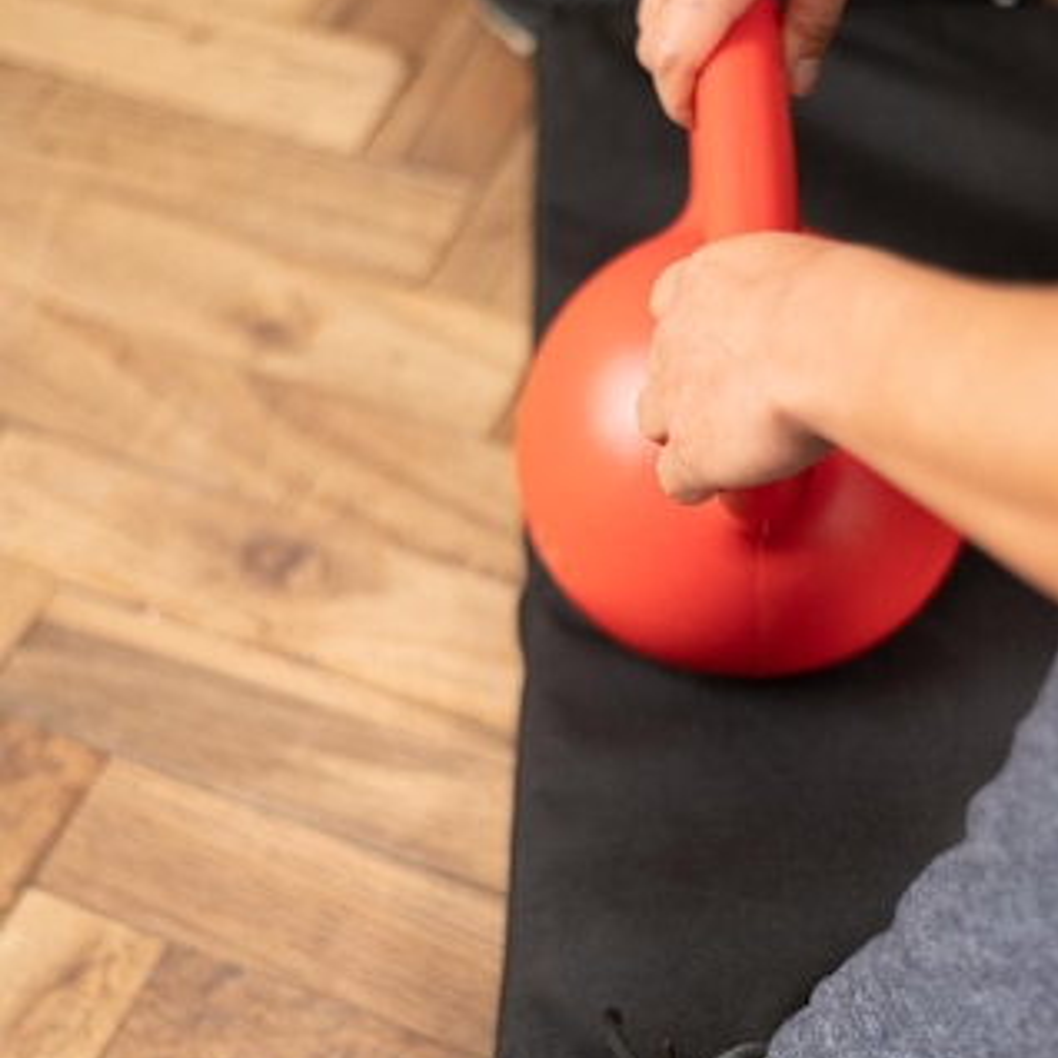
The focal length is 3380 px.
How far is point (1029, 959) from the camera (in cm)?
99.5
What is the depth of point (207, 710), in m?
1.354
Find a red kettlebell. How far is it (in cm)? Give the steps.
Pixel: (723, 547)
Edge pixels: (736, 21), (736, 673)
Span in the image = 673 - 21 = 652 px
Physical span ≈ 24.0 cm
Distance from the camera = focal length × physical span / span in the image = 3380 × 24.0 / 652 = 124.4 cm
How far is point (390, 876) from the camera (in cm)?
131.2
